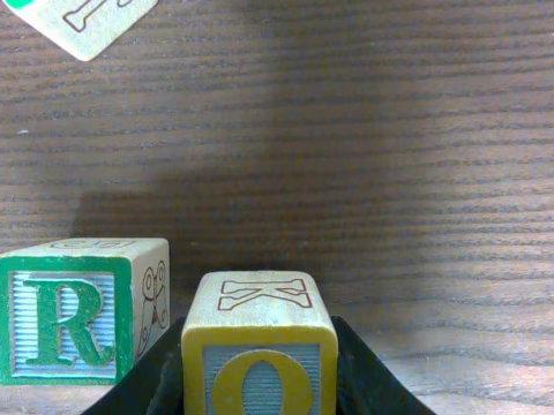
<question>What depth does the camera see pixel (285, 392) at?
[A] 0.07 metres
[B] 0.03 metres</question>
<answer>A</answer>
<question>Can you tell how far pixel (246, 227) is from the camera?
[A] 0.48 metres
[B] 1.03 metres
[C] 0.23 metres
[D] 0.11 metres</question>
<answer>D</answer>
<question>Camera-to-pixel (308, 216) range?
[A] 0.22 metres
[B] 0.11 metres</question>
<answer>B</answer>
<question>Please verify whether the lens is less than 0.19 metres from pixel (137, 166).
[A] No
[B] Yes</question>
<answer>B</answer>
<question>How far from the camera would you say pixel (222, 128) is?
[A] 0.10 metres
[B] 0.21 metres
[C] 0.43 metres</question>
<answer>A</answer>
<question>Could you estimate how far pixel (162, 239) is from the camera?
[A] 0.04 metres
[B] 0.06 metres
[C] 0.10 metres</question>
<answer>C</answer>
<question>For the log: distance between pixel (222, 128) and pixel (285, 392)?
[A] 0.13 metres
[B] 0.07 metres
[C] 0.24 metres
[D] 0.04 metres</question>
<answer>B</answer>
